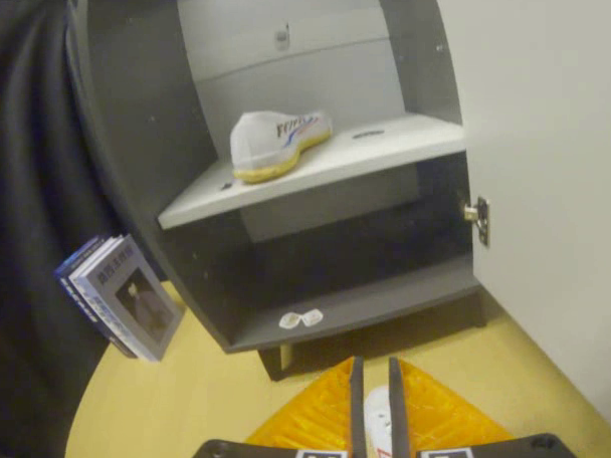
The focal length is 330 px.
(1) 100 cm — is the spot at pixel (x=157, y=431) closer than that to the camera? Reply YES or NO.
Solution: YES
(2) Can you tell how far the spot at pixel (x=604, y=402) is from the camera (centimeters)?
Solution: 14.9 cm
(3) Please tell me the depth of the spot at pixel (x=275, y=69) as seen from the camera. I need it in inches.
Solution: 19.4 in
